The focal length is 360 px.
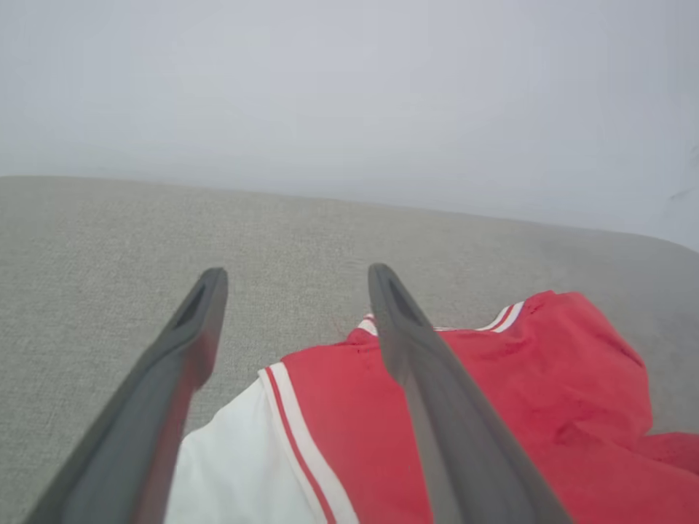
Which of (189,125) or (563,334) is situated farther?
(189,125)

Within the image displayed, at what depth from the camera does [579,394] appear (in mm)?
245

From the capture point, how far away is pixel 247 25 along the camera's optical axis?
1.485 ft

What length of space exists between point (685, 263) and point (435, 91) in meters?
0.441

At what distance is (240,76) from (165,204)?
237 millimetres

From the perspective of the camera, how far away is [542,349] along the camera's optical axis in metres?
0.286

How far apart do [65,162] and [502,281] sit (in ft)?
2.148

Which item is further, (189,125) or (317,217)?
(189,125)

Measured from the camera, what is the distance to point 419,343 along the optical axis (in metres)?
0.078

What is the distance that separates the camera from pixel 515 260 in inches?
16.74

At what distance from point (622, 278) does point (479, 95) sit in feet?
1.070

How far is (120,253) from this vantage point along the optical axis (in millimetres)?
296

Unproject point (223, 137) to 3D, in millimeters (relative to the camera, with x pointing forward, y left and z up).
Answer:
(539, 197, 196)

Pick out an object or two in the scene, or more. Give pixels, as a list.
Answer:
- garment (506, 415)

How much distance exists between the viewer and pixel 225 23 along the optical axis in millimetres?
447

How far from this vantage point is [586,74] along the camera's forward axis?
574mm

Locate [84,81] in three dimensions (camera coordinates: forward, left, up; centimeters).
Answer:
(45.7, 37.5, 25.8)

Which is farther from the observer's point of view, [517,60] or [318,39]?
[517,60]
